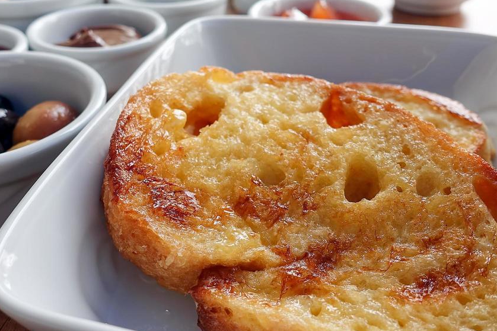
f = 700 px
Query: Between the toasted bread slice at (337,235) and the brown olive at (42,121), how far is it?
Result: 114mm
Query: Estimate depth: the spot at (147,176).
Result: 218mm
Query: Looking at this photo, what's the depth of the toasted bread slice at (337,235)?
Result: 204mm
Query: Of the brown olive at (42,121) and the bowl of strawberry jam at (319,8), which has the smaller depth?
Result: The brown olive
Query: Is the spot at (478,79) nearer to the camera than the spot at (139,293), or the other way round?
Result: The spot at (139,293)
